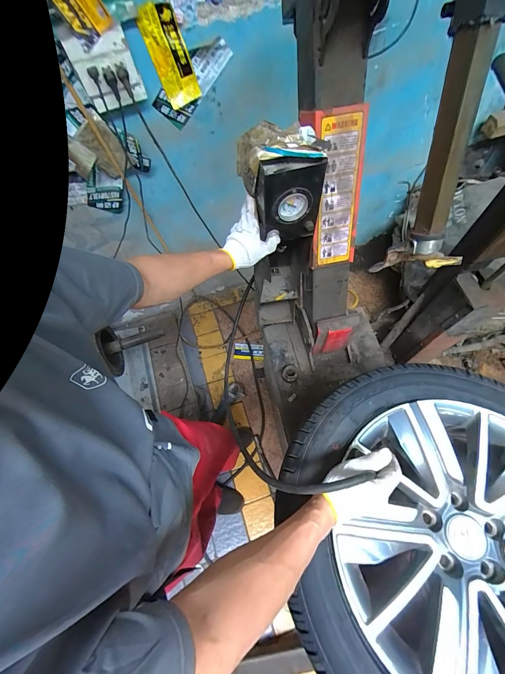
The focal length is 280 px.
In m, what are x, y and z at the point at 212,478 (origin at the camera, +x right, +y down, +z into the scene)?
(-0.104, 0.367, 0.731)

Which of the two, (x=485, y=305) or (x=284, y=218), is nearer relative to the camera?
(x=284, y=218)

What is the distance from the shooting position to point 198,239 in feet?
3.739

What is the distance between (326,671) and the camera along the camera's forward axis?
0.416m

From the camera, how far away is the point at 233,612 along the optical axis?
308mm

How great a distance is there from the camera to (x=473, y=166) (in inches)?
59.92

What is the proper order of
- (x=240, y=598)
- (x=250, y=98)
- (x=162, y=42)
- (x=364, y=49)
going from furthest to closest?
1. (x=250, y=98)
2. (x=162, y=42)
3. (x=364, y=49)
4. (x=240, y=598)

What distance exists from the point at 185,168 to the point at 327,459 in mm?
996

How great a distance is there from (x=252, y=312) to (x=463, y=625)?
1409 millimetres

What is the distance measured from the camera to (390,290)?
1605 millimetres

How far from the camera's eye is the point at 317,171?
490 mm

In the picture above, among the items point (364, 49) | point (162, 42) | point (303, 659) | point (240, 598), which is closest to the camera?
point (240, 598)

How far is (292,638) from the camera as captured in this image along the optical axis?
1.028 m

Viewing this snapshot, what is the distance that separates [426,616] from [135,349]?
131.5 centimetres

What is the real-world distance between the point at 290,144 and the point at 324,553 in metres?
0.671

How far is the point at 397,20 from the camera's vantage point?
72.4 cm

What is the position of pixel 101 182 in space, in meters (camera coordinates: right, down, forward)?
(-0.478, -0.490, 0.893)

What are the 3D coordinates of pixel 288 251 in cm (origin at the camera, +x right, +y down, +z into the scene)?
(10.6, -24.9, 82.4)

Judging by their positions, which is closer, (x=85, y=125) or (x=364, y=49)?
(x=364, y=49)

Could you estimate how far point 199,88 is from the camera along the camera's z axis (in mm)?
761

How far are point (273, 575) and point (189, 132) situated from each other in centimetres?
111.2

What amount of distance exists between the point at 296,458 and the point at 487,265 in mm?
750

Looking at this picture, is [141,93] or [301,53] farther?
[141,93]
